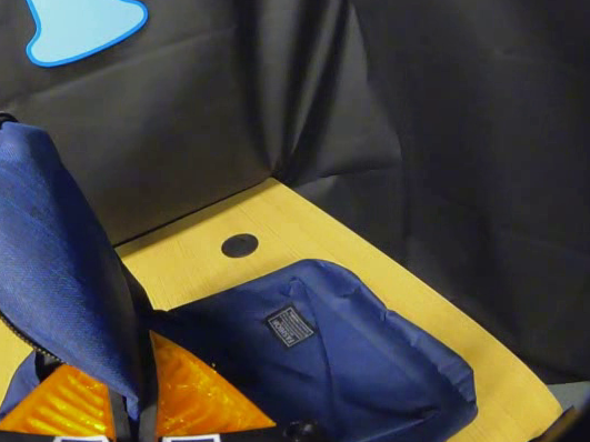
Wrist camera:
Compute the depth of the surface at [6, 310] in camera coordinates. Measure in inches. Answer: The camera is separated from the surface at [6, 310] by 2.7 inches.
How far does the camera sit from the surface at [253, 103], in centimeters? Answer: Seen from the camera, the surface at [253, 103] lies at a depth of 49.3 centimeters.
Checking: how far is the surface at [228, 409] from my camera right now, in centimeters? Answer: In this image, the depth of the surface at [228, 409] is roughly 8.8 centimeters.
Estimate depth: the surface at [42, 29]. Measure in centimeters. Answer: From where the picture was taken, the surface at [42, 29] is about 24.5 centimeters away.
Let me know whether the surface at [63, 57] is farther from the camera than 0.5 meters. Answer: no
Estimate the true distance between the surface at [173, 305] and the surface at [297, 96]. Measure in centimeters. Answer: Going straight from the surface at [173, 305] to the surface at [297, 96] covers 40.6 centimeters.
